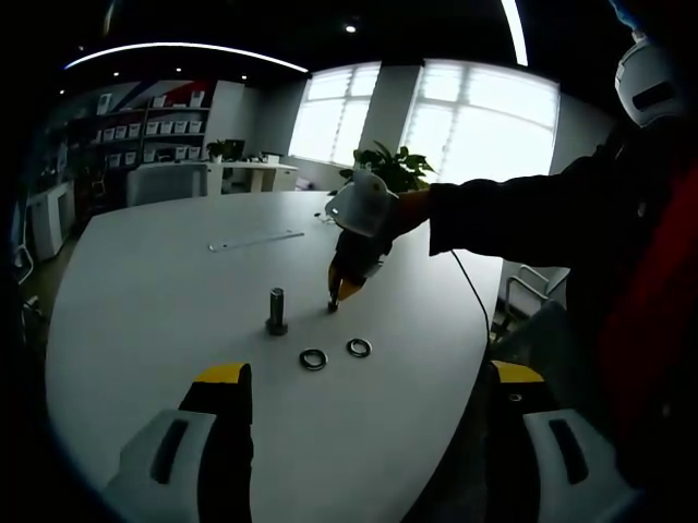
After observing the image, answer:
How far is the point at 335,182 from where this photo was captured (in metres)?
3.452

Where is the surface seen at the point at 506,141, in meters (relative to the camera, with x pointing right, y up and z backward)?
(1.592, 1.401, -1.918)

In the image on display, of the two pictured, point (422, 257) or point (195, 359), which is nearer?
point (195, 359)

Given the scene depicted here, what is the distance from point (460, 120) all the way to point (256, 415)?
9.957ft

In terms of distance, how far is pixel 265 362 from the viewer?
0.835 feet

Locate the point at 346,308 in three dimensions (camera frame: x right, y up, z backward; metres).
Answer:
(-0.030, -0.075, -0.408)

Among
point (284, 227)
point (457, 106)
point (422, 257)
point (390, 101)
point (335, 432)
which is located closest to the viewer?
point (335, 432)

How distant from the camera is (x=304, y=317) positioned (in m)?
0.356

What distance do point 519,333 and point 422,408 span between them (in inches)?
8.47

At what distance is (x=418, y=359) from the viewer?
33.2 cm

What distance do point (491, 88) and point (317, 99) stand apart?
306.6 cm

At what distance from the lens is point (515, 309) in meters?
1.303

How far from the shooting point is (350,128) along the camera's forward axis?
319.0cm

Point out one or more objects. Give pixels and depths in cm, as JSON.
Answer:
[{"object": "washers", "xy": [312, 360], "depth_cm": 28.2}, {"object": "large bolt", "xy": [277, 309], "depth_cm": 28.9}]

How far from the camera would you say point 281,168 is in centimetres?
284.4

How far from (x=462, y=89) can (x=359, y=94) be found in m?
1.692

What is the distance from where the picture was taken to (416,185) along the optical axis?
93.2cm

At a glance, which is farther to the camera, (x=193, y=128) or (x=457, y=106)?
(x=193, y=128)
